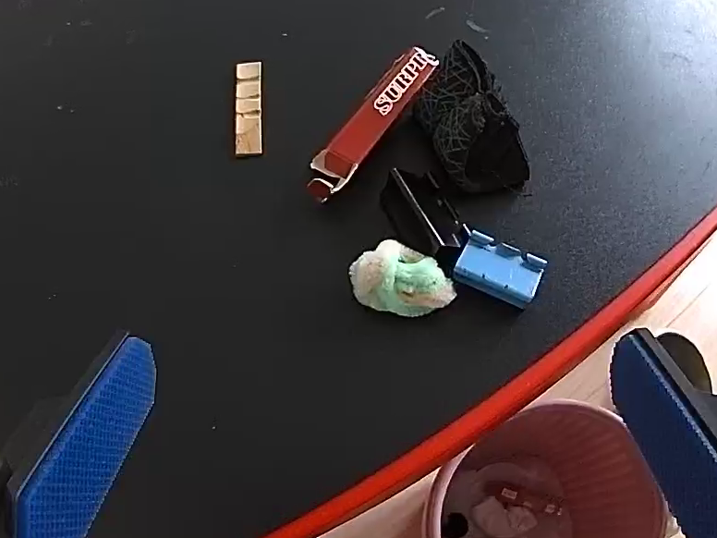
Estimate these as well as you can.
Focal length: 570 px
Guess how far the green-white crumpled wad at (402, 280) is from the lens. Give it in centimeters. From where the picture was taken, the green-white crumpled wad at (402, 280) is about 20.3 cm away.
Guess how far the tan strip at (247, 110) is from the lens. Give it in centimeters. From where the picture was taken, the tan strip at (247, 110) is about 26.1 cm away.
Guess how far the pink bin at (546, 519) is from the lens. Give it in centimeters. From where the picture was taken, the pink bin at (546, 519) is about 53.1 cm away.
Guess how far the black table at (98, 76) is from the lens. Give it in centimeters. From where the picture was taken, the black table at (98, 76) is about 27.7 cm away.
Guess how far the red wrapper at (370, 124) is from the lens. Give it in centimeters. From where the picture was taken, the red wrapper at (370, 124) is about 24.5 cm away.
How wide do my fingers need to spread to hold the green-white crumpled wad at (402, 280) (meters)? The green-white crumpled wad at (402, 280) has a width of 0.025 m.
